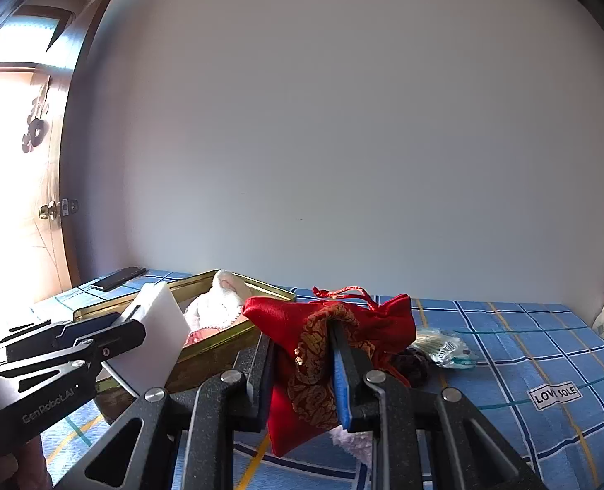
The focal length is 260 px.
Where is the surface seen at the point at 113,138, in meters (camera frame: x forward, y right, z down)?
(0.588, -0.589, -0.348)

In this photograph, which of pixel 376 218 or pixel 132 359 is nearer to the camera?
pixel 132 359

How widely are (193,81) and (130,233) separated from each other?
0.46 m

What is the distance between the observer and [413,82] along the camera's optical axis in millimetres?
408

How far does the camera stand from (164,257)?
0.60 m

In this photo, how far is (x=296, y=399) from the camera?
96 mm

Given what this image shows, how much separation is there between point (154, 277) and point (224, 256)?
205 mm

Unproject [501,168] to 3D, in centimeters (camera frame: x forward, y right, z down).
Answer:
(39.5, 41.5, -16.9)

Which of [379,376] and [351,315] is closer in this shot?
[379,376]

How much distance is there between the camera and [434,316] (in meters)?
0.40

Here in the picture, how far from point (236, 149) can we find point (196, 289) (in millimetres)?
301

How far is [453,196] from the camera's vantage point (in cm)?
43.5

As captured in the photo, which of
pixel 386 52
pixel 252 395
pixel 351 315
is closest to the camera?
pixel 252 395

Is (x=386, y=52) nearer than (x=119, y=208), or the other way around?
(x=386, y=52)

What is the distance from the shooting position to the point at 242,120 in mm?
494

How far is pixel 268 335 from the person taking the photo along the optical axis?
100mm

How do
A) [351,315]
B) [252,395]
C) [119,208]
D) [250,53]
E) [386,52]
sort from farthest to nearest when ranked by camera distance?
[119,208] > [250,53] > [386,52] > [351,315] > [252,395]

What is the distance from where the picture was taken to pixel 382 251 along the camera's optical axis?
1.595 ft

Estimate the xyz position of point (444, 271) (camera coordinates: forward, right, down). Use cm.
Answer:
(46.5, 29.3, 5.1)

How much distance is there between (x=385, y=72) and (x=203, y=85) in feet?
1.34

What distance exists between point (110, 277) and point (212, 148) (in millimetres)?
425

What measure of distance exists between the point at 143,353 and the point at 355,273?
16.32 inches

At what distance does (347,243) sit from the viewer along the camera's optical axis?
1.635 feet
